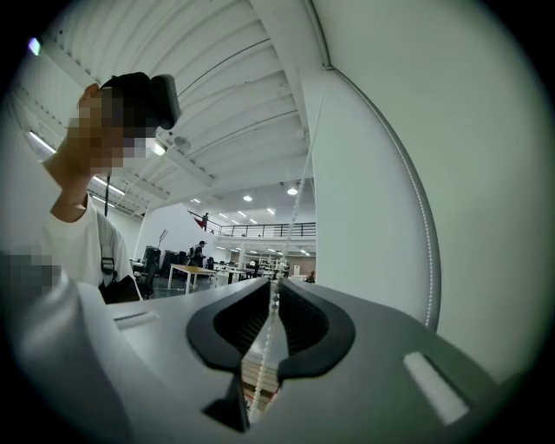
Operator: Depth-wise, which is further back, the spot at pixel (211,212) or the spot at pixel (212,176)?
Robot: the spot at pixel (211,212)
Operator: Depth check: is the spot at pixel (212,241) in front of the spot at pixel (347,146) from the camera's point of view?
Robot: no
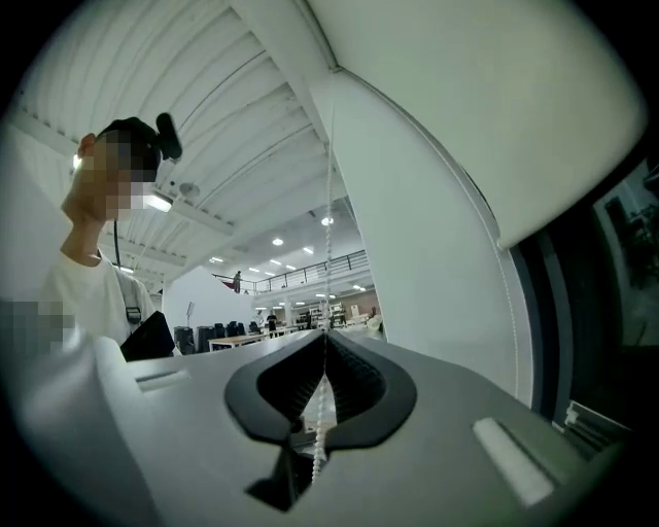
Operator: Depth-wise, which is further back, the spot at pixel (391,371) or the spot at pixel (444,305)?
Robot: the spot at pixel (444,305)
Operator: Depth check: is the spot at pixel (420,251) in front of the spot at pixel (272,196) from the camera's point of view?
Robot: yes
